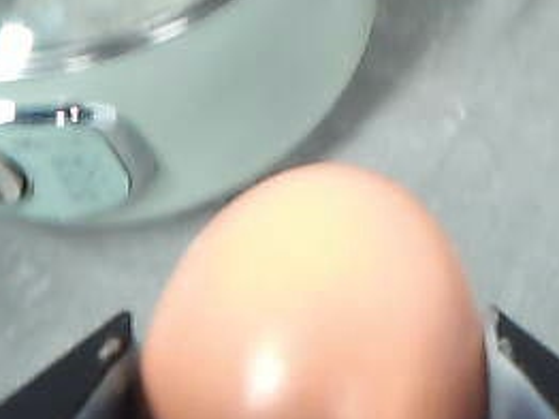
### Checking: how far is the egg at [310, 379] from my camera right now? Roughly is fine.
0.10m

### How far from the camera would you say the spot at [446, 227] is? Roughly is fine.
0.42m

### Given the spot at [197, 283] and the spot at [376, 28], return the one farther from the camera.
The spot at [376, 28]

### Estimate how far from the lens the spot at [421, 308] is. Roughly is fine.
0.11m

### What is the depth value of the spot at [389, 189]? Roughly is fine.
0.12m

### i need the depth for the spot at [306, 272]
Roughly is fine.
0.11m

